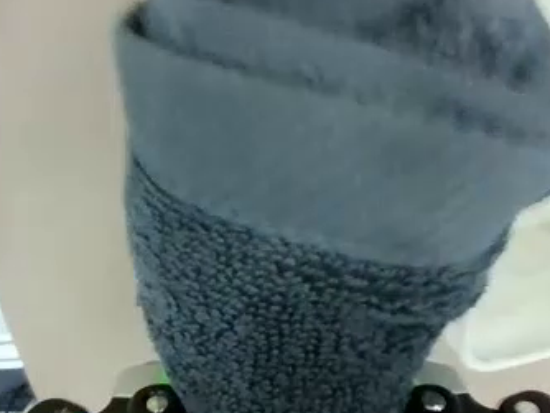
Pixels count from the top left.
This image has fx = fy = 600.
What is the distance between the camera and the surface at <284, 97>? 8.5 centimeters
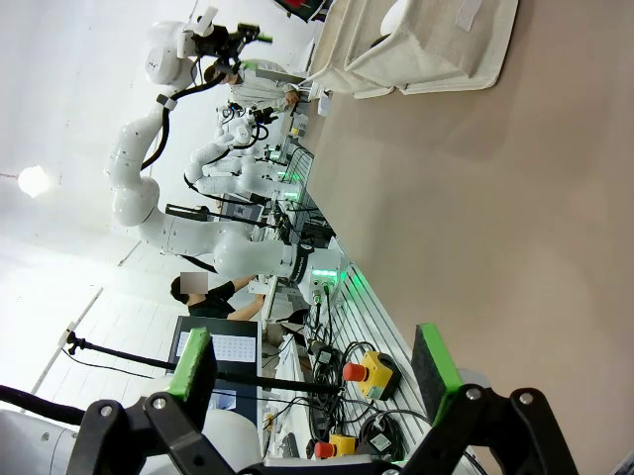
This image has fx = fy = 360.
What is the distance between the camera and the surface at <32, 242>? 388.1 centimeters
